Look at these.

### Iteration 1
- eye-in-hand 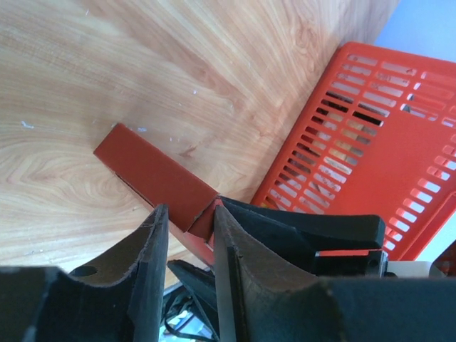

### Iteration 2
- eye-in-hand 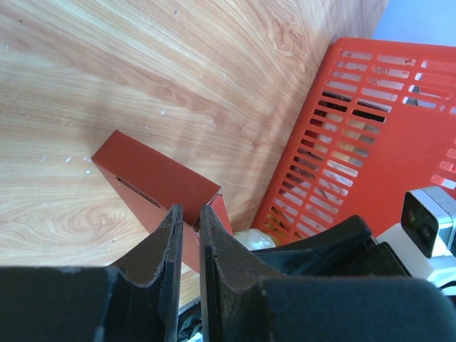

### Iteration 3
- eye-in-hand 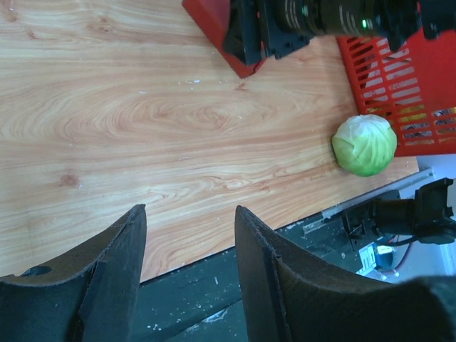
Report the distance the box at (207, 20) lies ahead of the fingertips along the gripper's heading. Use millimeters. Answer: 313
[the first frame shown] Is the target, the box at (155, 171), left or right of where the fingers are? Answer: left
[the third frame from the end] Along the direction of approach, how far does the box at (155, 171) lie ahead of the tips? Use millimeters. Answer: 25
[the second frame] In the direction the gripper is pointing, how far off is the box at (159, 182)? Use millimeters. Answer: 18
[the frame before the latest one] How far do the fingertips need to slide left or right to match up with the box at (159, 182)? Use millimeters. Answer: left by 16
